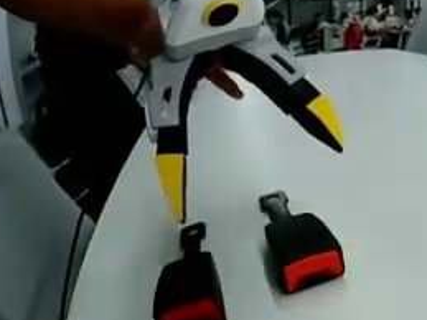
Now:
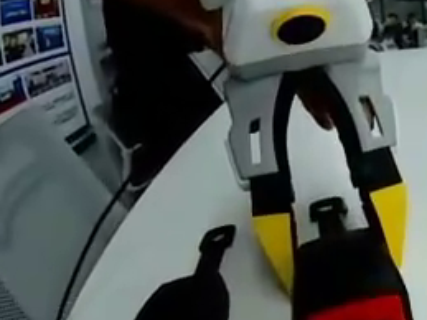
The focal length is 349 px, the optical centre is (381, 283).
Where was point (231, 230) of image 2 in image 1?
[202, 226]
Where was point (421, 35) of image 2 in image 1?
[327, 34]
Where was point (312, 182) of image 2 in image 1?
[255, 186]
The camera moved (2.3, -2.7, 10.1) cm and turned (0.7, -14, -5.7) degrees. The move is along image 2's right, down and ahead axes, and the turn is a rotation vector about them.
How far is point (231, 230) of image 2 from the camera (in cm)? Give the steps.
In image 1: (202, 226)
Lens distortion: too large to triangulate
Depth: about 25.1 cm
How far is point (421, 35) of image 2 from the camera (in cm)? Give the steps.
In image 1: (327, 34)
Lens distortion: too large to triangulate
Depth: about 434.7 cm
